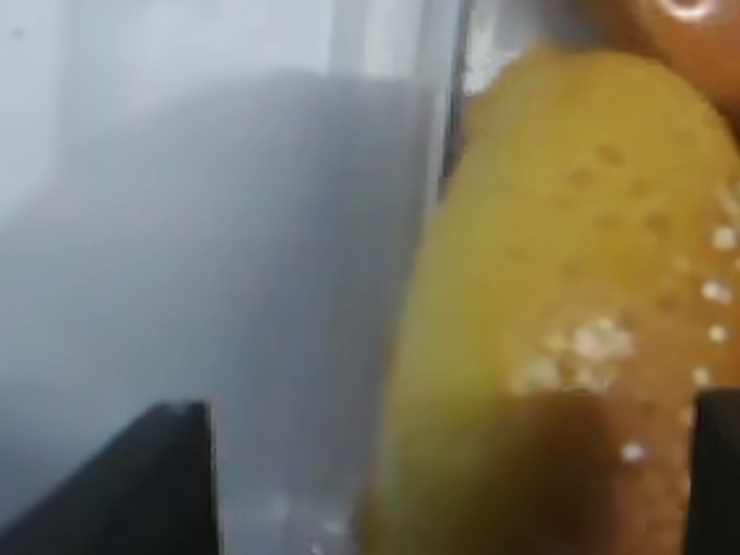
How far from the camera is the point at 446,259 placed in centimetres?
12.7

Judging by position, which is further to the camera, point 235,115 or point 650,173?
point 235,115

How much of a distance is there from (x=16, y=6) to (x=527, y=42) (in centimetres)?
7.2

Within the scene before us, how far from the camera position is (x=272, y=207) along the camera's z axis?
18.3 centimetres

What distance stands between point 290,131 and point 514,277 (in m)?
0.07

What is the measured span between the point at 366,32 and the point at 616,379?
0.250 feet

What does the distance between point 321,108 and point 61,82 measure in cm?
3.6

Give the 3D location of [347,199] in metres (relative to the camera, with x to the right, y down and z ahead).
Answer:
(-0.003, -0.011, 0.187)

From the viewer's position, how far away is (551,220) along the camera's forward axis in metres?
0.12

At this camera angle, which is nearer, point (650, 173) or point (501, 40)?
point (650, 173)

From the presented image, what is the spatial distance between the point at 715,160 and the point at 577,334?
0.03 meters

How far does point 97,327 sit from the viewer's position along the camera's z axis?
0.18 m

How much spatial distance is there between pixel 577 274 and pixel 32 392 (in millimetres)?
89

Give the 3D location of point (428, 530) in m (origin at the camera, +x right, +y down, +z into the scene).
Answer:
(0.006, 0.025, 0.125)

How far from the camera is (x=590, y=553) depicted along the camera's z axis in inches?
5.05

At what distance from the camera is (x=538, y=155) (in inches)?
5.10

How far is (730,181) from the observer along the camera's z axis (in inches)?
5.55

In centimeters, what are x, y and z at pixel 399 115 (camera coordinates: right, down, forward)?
(0.4, -2.4, 18.6)

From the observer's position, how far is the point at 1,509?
183 millimetres

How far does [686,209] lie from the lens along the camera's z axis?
13.3 centimetres

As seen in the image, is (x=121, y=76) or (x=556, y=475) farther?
(x=121, y=76)
